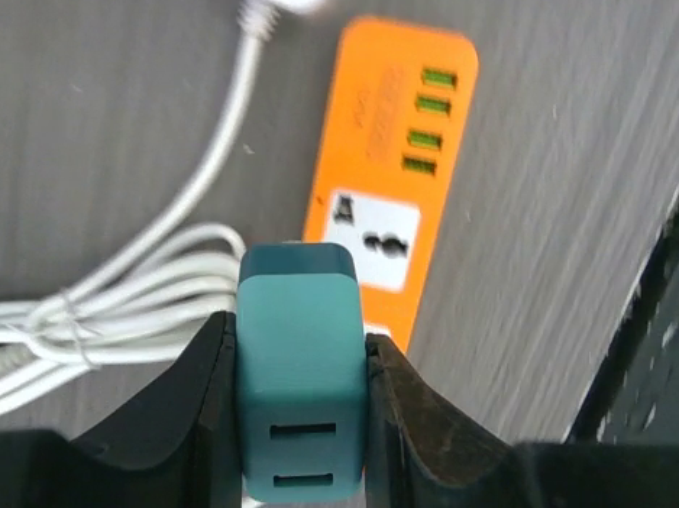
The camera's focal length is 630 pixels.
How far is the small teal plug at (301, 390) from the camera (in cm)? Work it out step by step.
Real span ~ 5.5 cm
Edges: (299, 243), (304, 501)
Span in pixels = sqrt((304 - 299)**2 + (501 - 243)**2) = 258 px
Distance = focal length * real span / span in pixels = 630 * 5.5 / 258 = 13.4 cm
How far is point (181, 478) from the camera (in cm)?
6.6
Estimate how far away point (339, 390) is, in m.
0.12
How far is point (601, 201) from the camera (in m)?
0.25
